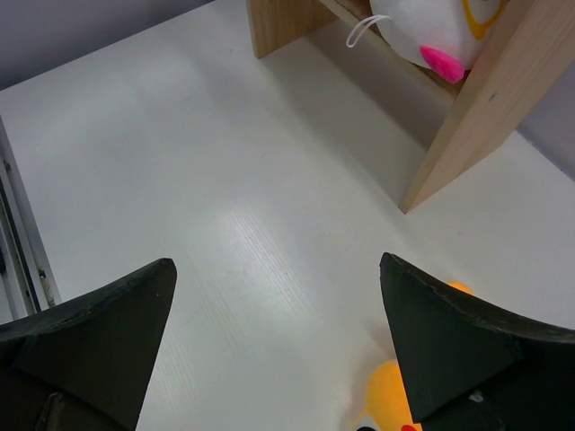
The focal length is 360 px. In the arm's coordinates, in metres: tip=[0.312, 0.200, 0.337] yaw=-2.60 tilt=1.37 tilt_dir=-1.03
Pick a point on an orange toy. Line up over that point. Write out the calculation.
Orange toy: pixel (395, 395)
Spot straight below the gripper: (288, 359)
Error right in the image ≈ 0.100 m
Error up in the image ≈ -0.043 m
Image right, in the arm's axes = (cos(yaw), sin(yaw)) = (cos(-2.60), sin(-2.60)) = (-0.857, -0.516)
Image up, in the arm's axes = (-sin(yaw), cos(yaw)) = (0.516, -0.857)
Move = error right · image right + error up · image up = 0.100 · (-0.857, -0.516) + (-0.043) · (0.516, -0.857) = (-0.108, -0.015) m
New position = tip + move = (0.312, 0.200) + (-0.108, -0.015) = (0.204, 0.185) m
Distance to move = √((-0.108)² + (-0.015)²) = 0.109 m
Already lined up (within 0.02 m)? 0.109 ≥ 0.02, so no
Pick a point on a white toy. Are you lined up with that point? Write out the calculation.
White toy: pixel (422, 26)
Spot straight below the gripper: (288, 359)
Error right in the image ≈ 0.110 m
Error up in the image ≈ 0.204 m
Image right, in the arm's axes = (cos(yaw), sin(yaw)) = (cos(-2.60), sin(-2.60)) = (-0.857, -0.516)
Image up, in the arm's axes = (-sin(yaw), cos(yaw)) = (0.516, -0.857)
Move = error right · image right + error up · image up = 0.110 · (-0.857, -0.516) + 0.204 · (0.516, -0.857) = (0.011, -0.232) m
New position = tip + move = (0.312, 0.200) + (0.011, -0.232) = (0.323, -0.032) m
Distance to move = √(0.011² + (-0.232)²) = 0.232 m
Lined up (within 0.02 m)? 0.232 ≥ 0.02, so no
